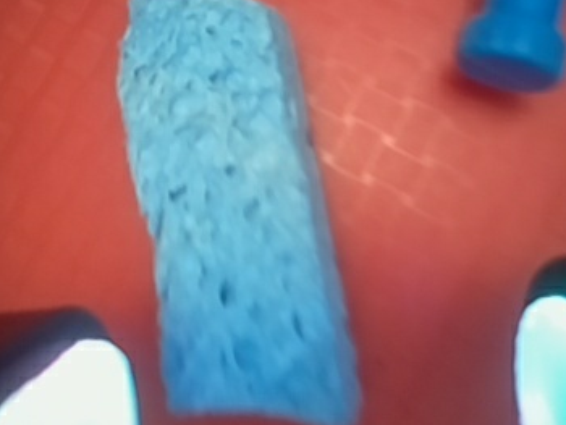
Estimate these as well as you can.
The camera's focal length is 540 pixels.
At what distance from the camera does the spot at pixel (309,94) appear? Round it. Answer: 4 inches
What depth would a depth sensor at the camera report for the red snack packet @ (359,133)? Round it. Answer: Not visible
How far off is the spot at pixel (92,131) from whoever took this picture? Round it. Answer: 4 inches
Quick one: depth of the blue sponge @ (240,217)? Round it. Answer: 3 inches
